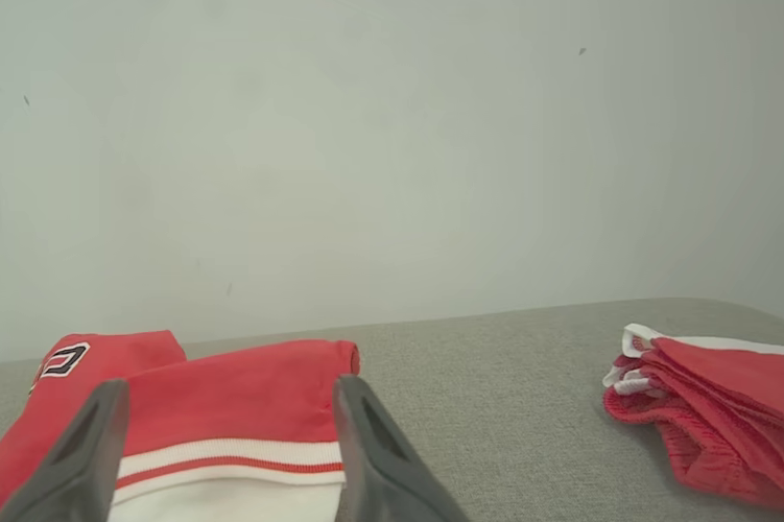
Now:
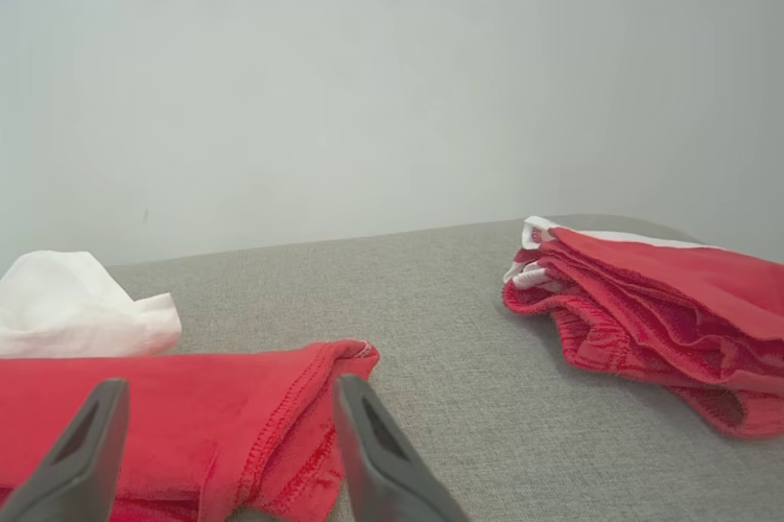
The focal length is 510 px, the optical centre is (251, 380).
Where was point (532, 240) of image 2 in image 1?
[633, 348]
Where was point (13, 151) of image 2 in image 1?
[115, 236]
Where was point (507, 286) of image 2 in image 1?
[608, 391]
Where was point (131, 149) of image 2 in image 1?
[222, 234]
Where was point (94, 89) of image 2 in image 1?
[191, 181]
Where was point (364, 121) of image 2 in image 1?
[446, 205]
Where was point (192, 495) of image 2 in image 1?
moved
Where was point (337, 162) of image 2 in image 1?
[418, 243]
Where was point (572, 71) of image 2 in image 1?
[659, 154]
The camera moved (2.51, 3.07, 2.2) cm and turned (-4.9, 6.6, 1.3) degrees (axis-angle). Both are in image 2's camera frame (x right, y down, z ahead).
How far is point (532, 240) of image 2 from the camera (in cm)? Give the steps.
Match in image 1: (633, 348)
Lens distortion: small
Corrected for the turn = (633, 348) rotated by (4.9, -6.6, -1.3) degrees = (550, 300)
Disparity in y = 300 − 240 = 60 px
Pixels from centre = 300 − 380 = -80 px
Depth = (focal length × move down − pixels from centre × move ahead) / disparity = (510 × 3.07 − (-80) × 2.2) / 60 = (1565.7 − (-176)) / 60 = 1741.7 / 60 = 29.0 cm
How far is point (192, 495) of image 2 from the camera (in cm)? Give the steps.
Match in image 1: it moved, so can't triangulate
Estimated depth ≈ 18.0 cm
